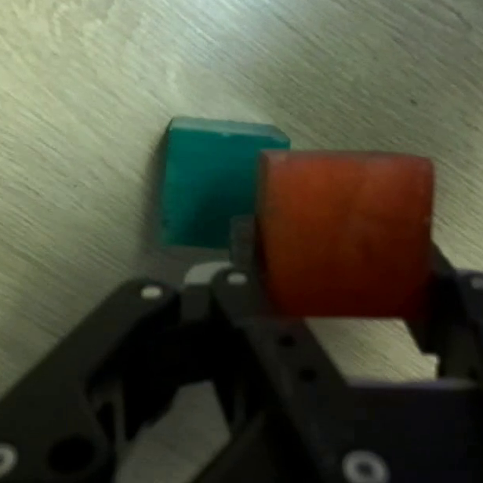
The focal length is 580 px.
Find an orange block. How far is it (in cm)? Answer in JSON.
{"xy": [345, 201], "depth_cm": 13.5}
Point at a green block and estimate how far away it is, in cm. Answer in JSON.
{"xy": [212, 147], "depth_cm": 22.3}
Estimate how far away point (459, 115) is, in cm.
28.5
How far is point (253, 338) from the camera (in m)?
0.098
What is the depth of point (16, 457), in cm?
7.8
